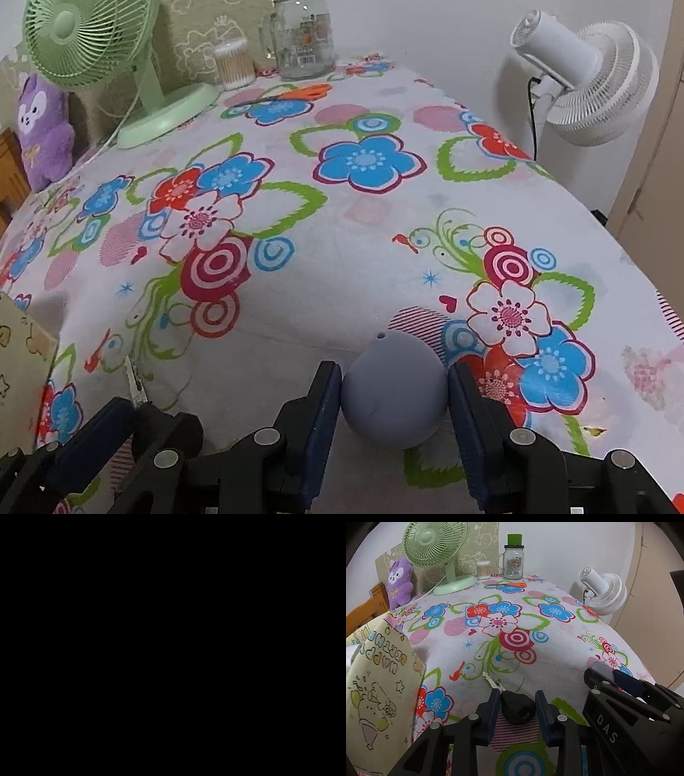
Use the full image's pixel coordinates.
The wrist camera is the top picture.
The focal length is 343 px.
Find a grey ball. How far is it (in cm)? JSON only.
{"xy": [394, 395], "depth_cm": 11.1}
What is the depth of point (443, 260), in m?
0.18
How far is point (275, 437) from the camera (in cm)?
7.6
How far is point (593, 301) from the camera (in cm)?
15.7
